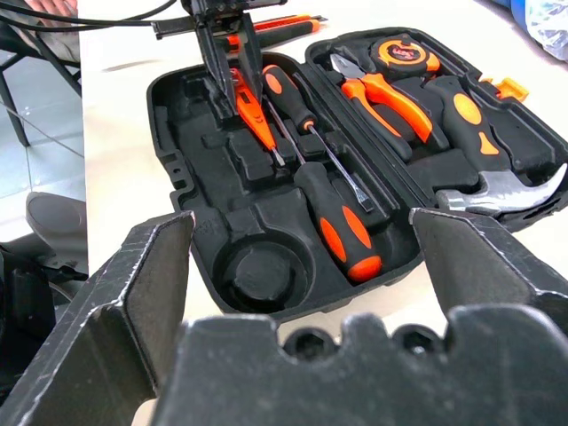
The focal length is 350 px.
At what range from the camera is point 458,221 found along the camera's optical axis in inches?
3.08

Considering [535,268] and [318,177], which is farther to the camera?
[318,177]

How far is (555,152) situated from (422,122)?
0.333 feet

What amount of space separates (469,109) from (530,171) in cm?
6.8

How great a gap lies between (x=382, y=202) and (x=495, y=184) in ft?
0.269

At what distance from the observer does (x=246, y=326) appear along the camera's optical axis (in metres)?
0.050

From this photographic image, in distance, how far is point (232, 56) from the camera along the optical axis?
11.36 inches

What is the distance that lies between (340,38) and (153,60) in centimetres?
19.3

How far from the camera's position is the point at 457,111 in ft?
0.938

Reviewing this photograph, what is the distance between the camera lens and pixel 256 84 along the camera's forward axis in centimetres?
28.3

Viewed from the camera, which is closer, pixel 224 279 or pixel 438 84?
pixel 224 279

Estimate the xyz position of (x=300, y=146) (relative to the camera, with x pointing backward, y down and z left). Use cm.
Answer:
(-26.5, -4.9, -1.6)

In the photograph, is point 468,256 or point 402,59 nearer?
point 468,256

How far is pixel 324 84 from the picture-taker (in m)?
0.306

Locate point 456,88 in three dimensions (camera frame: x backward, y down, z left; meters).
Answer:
(-0.305, -0.109, -0.156)

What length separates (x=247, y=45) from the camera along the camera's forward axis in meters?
0.277

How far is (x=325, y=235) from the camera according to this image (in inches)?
8.69
